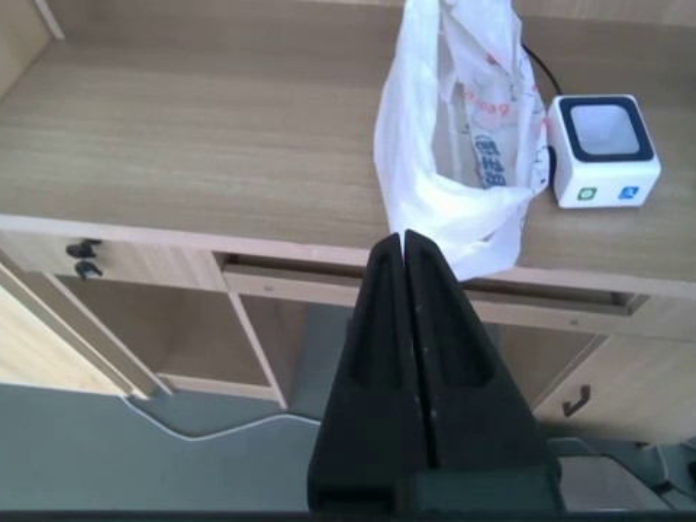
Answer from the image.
the camera and the point at <145, 158> less than 1000 millimetres apart? True or false? True.
The point at <264, 60> and the point at <139, 289>: distance, in millimeters? Answer in a sentence. That's roughly 505 millimetres.
the point at <264, 60> further from lens than the point at <482, 23>
True or false? True.
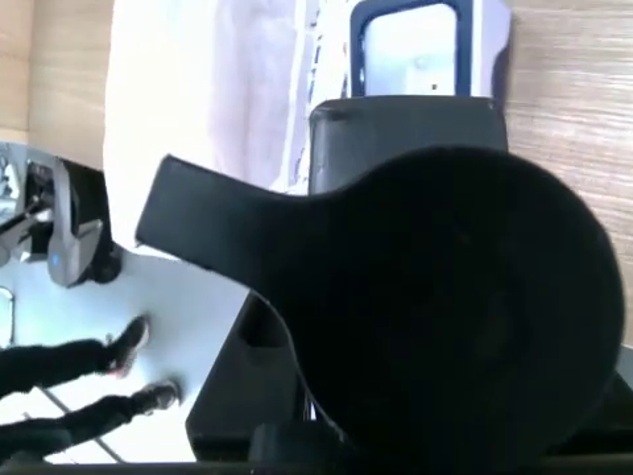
the camera and the scanner near <417, 46> less than 400 millimetres apart? True or false? True.
The scanner near <417, 46> and the point at <516, 82>: distance, in millimeters? Answer in a sentence. That's roughly 76 millimetres.
the point at <57, 319> further from lens than the point at <62, 264>
True or false? True.
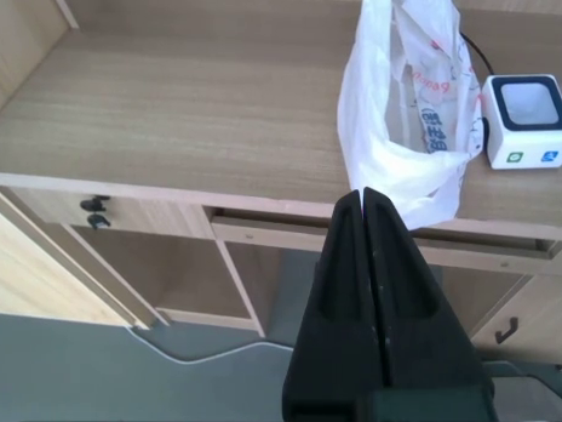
the camera and the white shopping bag near <407, 117> less than 800 millimetres apart? True or false? True.
The white shopping bag near <407, 117> and the white barcode scanner near <528, 107>: distance, in millimeters? Answer in a sentence. That's roughly 154 millimetres.
the point at <202, 240> further from lens than the white barcode scanner near <528, 107>
True or false? True.
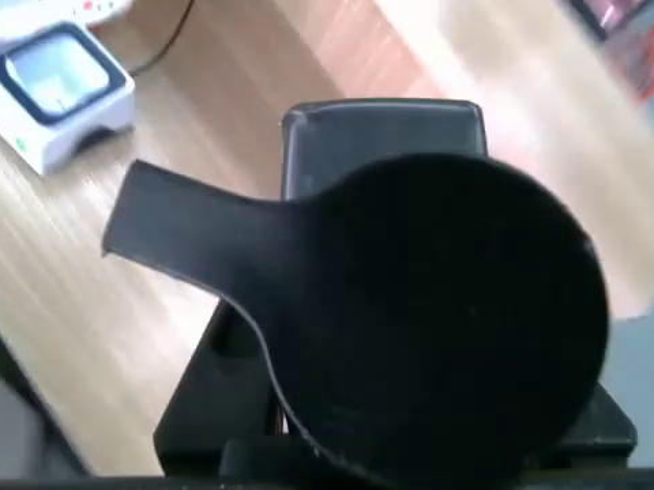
the camera and the white barcode scanner near <49, 89> less than 700 millimetres apart? True or false? True.
The white barcode scanner near <49, 89> and the point at <26, 131>: distance, in millimeters? Answer in a sentence. That's roughly 41 millimetres.
the point at <267, 66> further from lens than the point at <8, 302>
True or false? True.
